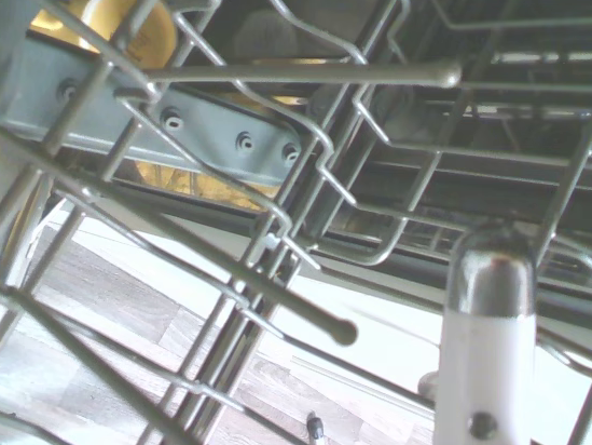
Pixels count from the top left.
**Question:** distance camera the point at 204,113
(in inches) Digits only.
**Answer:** 9.3

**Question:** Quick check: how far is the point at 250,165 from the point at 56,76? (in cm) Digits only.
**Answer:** 8.6

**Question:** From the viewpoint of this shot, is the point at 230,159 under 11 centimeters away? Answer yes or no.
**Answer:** No.

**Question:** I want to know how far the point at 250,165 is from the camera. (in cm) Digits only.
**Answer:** 25.8

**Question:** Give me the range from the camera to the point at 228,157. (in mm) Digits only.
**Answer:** 249

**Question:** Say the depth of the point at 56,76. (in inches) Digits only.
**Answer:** 7.6

